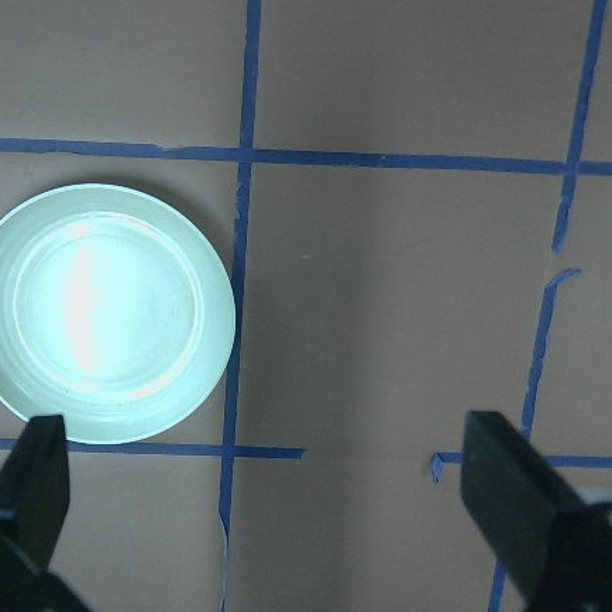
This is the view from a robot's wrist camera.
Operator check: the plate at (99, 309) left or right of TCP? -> Going by the photo, left.
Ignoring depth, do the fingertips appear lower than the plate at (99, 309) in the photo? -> Yep.
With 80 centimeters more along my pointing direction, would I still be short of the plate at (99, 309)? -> nope
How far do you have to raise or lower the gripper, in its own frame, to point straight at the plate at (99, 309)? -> Move 5.9 centimeters down.
